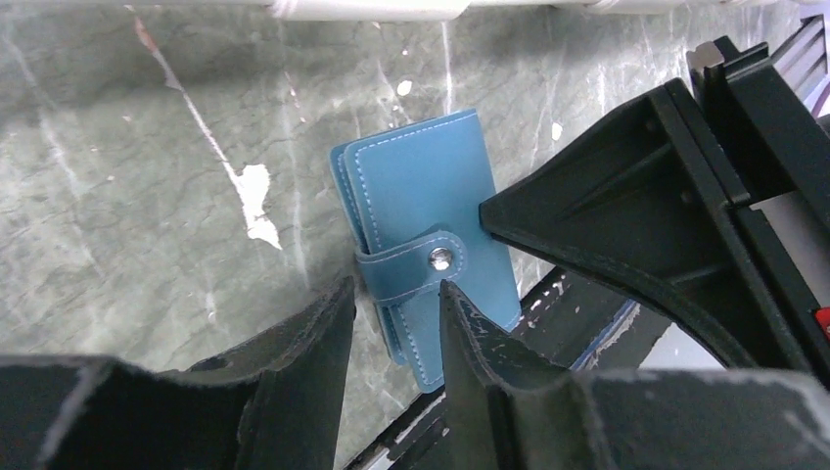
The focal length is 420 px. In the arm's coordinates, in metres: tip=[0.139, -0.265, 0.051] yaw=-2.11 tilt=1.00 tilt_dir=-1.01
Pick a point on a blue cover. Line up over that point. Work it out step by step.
Blue cover: pixel (413, 175)
Where the gripper would land: (376, 282)
Offset right in the picture ≈ 0.012 m
Offset up in the picture ≈ 0.040 m
Picture right, in the arm's axes = (cos(yaw), sin(yaw)) = (cos(-2.11), sin(-2.11)) = (-0.513, -0.858)
Picture up, in the arm's axes = (-sin(yaw), cos(yaw)) = (0.858, -0.513)
Move = offset right · picture right + offset up · picture up = 0.012 · (-0.513, -0.858) + 0.040 · (0.858, -0.513) = (0.028, -0.031) m
Goal = tip + move = (0.139, -0.265) + (0.028, -0.031) = (0.167, -0.296) m
Length of the move = √(0.028² + (-0.031)²) = 0.042 m
Lined up before the move (within 0.02 m)? 0.042 ≥ 0.02, so no
